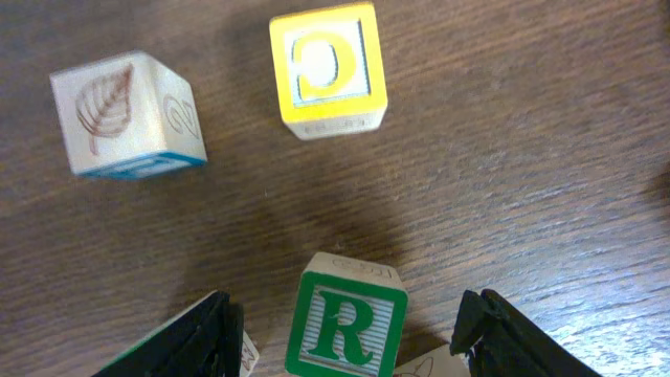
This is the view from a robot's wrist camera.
Operator: Suppose the image were accidentally flipped horizontally. Would the wooden cube at 441,359 then show up to the right or left of the block at 327,50?
Robot: left
Operator: Which way in the image should the block at 327,50 be dragged so it ends up nearer the wooden cube at 441,359, left or right?
Robot: right
Operator: If the picture loses rows of pixels from its top, does the wooden cube at 441,359 outlast the block at 327,50?
Robot: yes
Operator: If y coordinates were measured upward from the bottom edge of the photo, which of the wooden cube at 441,359 or the block at 327,50 would have the smaller y?
Robot: the wooden cube
